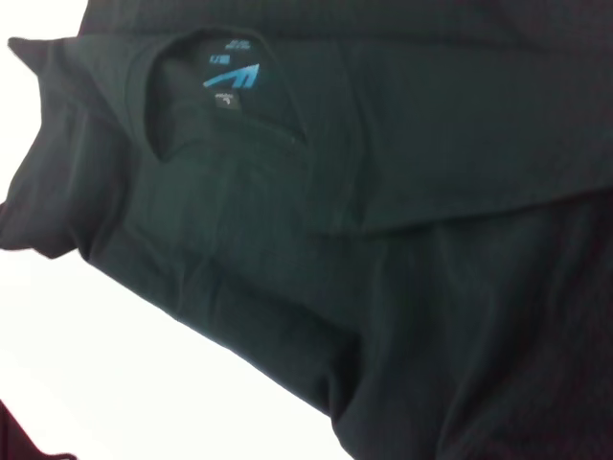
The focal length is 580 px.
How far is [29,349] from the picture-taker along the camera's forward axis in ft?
1.577

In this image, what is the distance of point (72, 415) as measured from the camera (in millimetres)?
417

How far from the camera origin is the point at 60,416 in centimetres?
42.7

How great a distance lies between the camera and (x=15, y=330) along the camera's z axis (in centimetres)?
50.4

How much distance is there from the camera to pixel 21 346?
491 millimetres

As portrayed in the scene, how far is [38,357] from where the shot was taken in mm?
468

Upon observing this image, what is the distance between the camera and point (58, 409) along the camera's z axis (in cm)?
43.1

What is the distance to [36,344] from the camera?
473 mm

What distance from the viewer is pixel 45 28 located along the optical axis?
578mm
